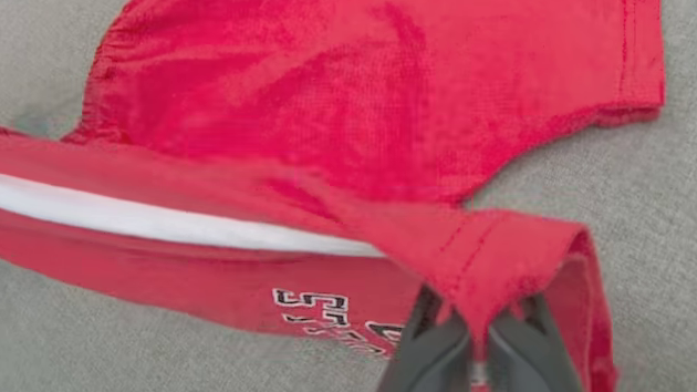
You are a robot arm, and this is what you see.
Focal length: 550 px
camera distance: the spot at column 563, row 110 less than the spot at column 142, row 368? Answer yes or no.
Yes
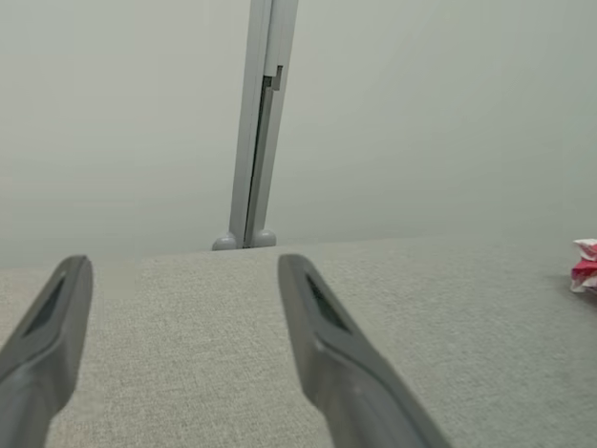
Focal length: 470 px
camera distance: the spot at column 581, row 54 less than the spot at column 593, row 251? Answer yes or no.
No
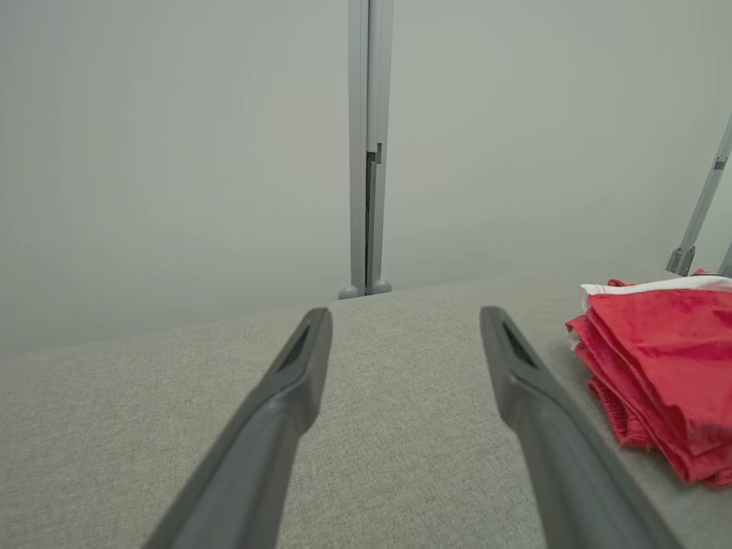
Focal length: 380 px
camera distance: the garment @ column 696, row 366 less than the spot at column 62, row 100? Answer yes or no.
Yes
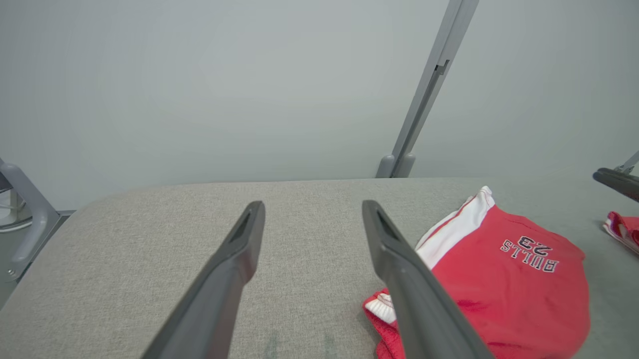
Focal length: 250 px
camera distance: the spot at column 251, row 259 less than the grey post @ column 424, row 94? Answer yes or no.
Yes
